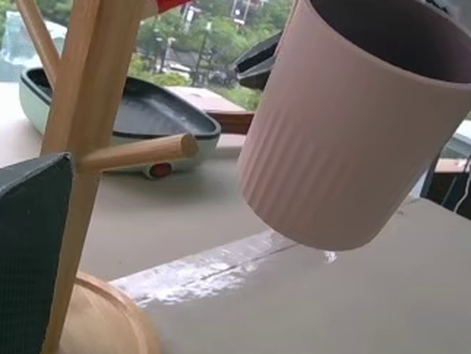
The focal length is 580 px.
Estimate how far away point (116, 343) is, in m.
0.294
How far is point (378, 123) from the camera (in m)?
0.207
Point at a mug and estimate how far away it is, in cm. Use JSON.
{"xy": [376, 76], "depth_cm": 19.8}
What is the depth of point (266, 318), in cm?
37.6
